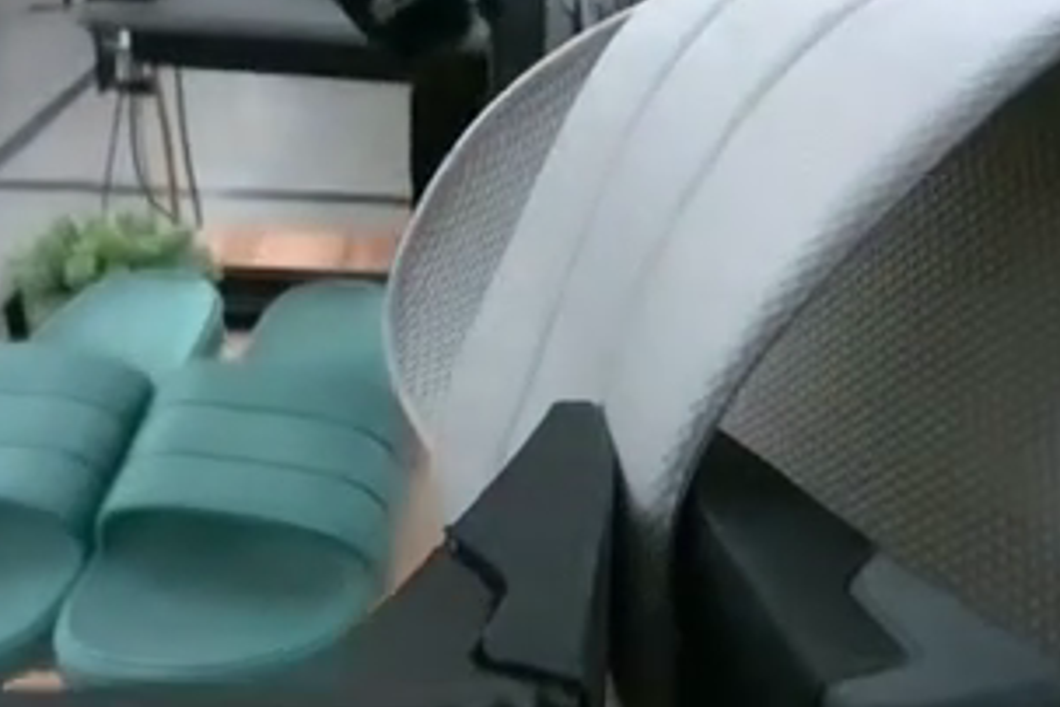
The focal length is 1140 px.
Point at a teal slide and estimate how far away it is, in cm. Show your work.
Pixel: (239, 565)
Edge pixels: (132, 454), (391, 552)
Size in pixels = √((391 − 132)² + (552 − 454)²) = 277 px
True size ≈ 9.8 cm
Distance from the camera = focal length × true size ÷ size in pixels = 1140 × 9.8 ÷ 277 = 40.3 cm
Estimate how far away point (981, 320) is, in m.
0.149
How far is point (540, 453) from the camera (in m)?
0.093
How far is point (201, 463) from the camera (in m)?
0.393
